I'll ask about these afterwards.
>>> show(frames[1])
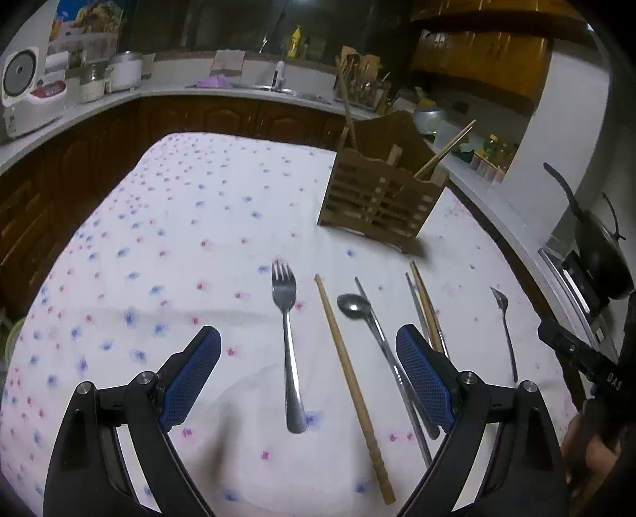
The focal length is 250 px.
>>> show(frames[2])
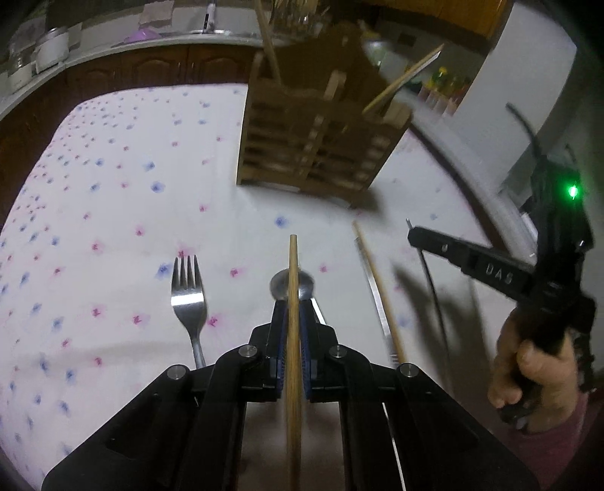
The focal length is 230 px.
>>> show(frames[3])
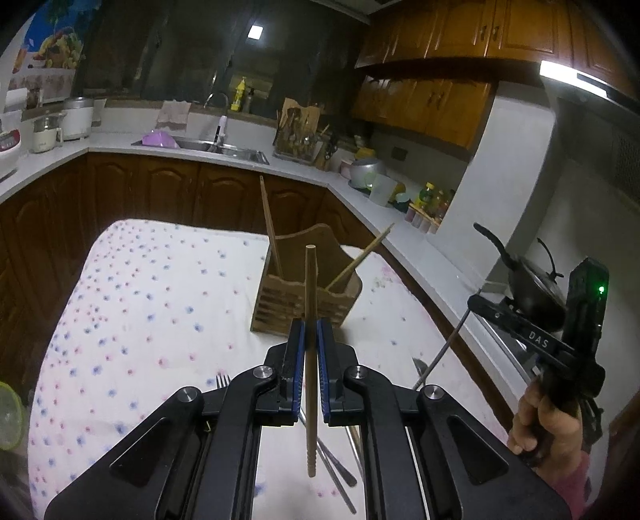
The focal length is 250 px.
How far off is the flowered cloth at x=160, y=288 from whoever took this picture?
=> 15.0in
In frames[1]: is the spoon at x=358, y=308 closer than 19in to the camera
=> yes
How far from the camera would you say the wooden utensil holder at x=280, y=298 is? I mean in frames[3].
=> 14.0in
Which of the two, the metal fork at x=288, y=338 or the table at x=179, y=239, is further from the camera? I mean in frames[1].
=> the table
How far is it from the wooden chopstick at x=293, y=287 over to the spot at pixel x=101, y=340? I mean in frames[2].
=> 5.8in
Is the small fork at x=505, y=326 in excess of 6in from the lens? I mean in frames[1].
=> yes
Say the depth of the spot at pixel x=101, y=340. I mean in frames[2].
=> 4.6in
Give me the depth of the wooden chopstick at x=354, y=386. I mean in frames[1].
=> 7.2in
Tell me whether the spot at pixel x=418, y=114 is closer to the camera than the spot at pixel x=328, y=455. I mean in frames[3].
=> no
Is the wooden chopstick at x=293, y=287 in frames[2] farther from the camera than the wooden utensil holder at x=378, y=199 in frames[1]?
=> no
